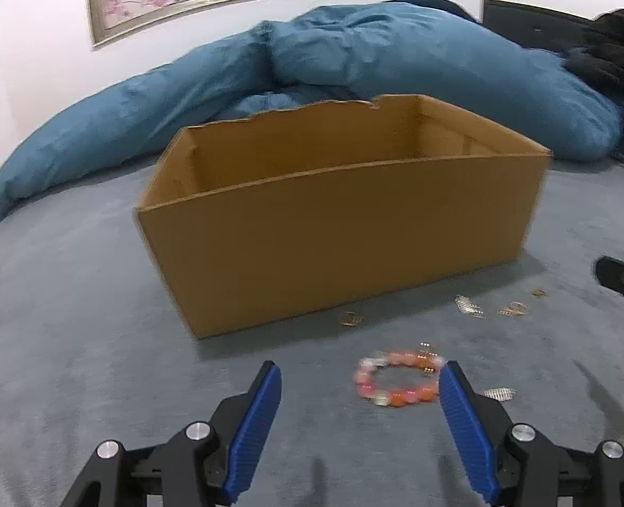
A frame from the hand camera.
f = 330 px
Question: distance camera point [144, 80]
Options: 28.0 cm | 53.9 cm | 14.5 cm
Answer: 53.9 cm

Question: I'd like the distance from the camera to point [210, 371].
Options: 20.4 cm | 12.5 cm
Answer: 20.4 cm

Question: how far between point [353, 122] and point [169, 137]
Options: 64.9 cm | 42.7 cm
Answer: 42.7 cm

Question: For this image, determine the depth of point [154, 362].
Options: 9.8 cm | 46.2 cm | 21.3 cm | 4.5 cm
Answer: 21.3 cm

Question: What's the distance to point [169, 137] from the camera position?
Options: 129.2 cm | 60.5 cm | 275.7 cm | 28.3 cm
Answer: 60.5 cm

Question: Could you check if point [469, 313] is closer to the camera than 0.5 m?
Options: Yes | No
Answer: Yes

